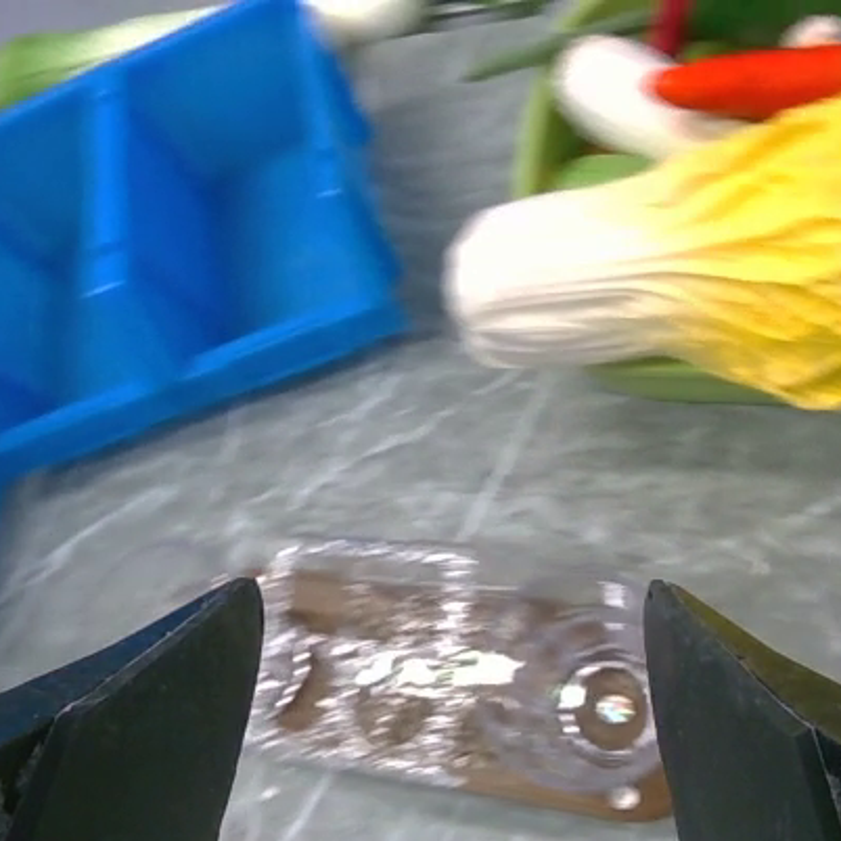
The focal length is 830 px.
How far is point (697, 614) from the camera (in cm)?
12.0
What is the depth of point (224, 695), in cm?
12.7
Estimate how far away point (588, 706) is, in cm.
38.8
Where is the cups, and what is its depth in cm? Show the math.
Location: (421, 670)
Edges: (445, 787), (488, 557)
Span in the image = √((488 − 445)² + (787 − 557)²) = 234 px
Real span ≈ 12.7 cm
Distance from the camera = focal length × real span ÷ span in the image = 830 × 12.7 ÷ 234 = 45.0 cm
